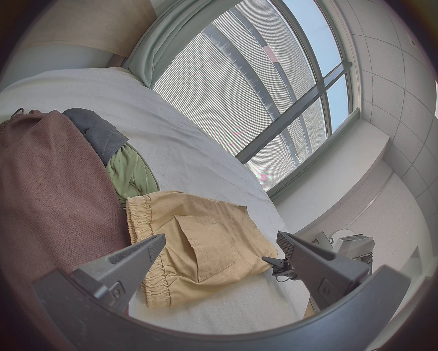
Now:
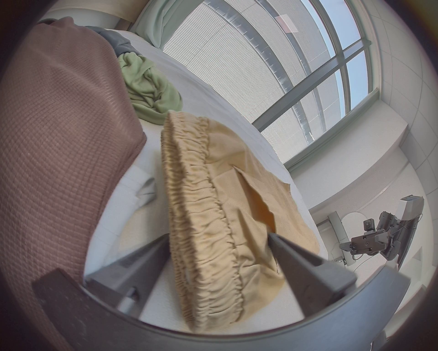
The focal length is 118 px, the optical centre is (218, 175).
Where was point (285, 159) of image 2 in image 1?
[273, 182]
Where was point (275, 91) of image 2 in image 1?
[263, 118]
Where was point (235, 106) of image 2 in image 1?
[224, 135]
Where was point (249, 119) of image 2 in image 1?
[239, 146]
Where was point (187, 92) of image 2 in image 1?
[171, 155]
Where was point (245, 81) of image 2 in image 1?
[233, 112]
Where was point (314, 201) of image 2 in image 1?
[303, 222]
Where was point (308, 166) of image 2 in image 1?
[297, 188]
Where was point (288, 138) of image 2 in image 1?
[276, 162]
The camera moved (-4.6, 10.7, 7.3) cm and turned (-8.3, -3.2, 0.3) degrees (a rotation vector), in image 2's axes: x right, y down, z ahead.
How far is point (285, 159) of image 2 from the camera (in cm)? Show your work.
In image 1: (273, 182)
Lens distortion: too large to triangulate
Estimated depth ≈ 189.2 cm
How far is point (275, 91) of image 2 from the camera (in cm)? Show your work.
In image 1: (263, 118)
Lens distortion: too large to triangulate
Estimated depth ≈ 112.1 cm
